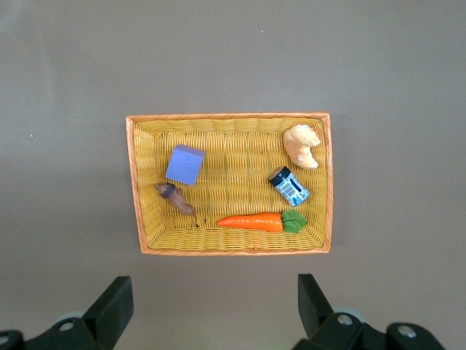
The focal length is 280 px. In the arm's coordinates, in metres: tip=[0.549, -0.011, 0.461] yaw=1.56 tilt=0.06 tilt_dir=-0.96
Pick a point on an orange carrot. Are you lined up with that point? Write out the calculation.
Orange carrot: at (266, 222)
Where the gripper would land: (237, 172)
Offset right in the picture ≈ 0.059 m
Offset up in the picture ≈ -0.105 m
Picture right, in the arm's axes = (cos(yaw), sin(yaw)) = (cos(1.56), sin(1.56)) = (0.011, 1.000)
Picture up, in the arm's axes = (-sin(yaw), cos(yaw)) = (-1.000, 0.011)
Move = offset right × picture right + offset up × picture up = 0.059 × (0.011, 1.000) + (-0.105) × (-1.000, 0.011) = (0.106, 0.058) m
Goal = tip + move = (0.549, -0.011) + (0.106, 0.058) = (0.655, 0.047) m
Length of the move = √(0.106² + 0.058²) = 0.121 m
Lined up (within 0.02 m)? 0.121 ≥ 0.02, so no
